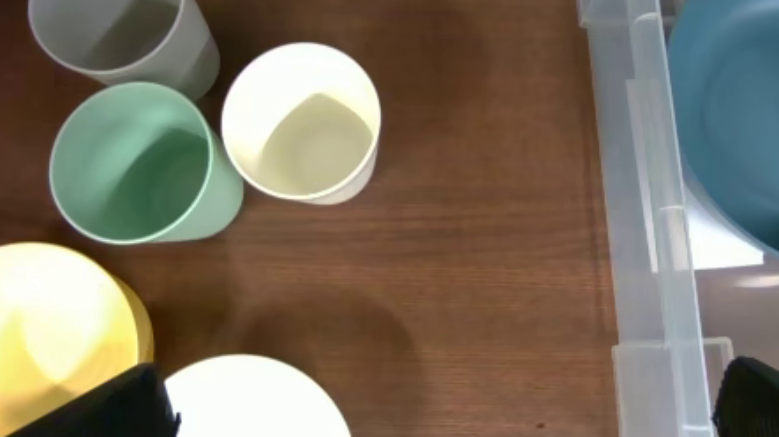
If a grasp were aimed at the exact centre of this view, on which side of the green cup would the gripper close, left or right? right
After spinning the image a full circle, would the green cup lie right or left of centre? left
